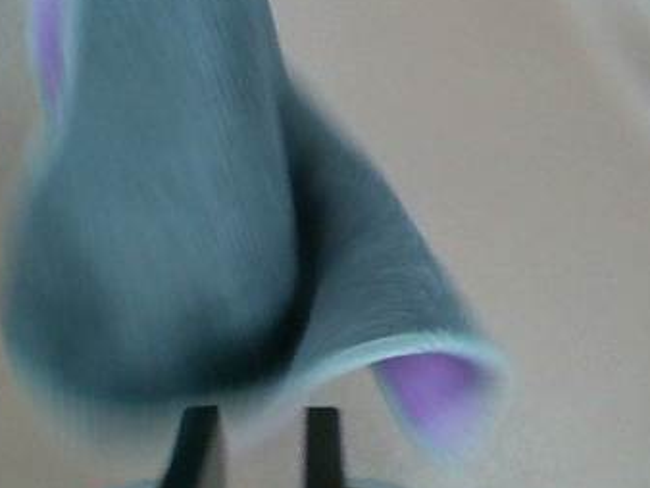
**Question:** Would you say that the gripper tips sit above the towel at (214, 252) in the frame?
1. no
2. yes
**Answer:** 1. no

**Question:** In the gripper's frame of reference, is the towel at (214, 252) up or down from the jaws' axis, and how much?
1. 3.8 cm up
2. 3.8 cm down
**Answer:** 1. 3.8 cm up

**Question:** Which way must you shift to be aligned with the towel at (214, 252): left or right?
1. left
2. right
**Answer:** 1. left

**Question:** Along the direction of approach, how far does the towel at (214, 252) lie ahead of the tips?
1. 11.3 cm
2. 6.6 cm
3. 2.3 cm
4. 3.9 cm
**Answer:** 3. 2.3 cm

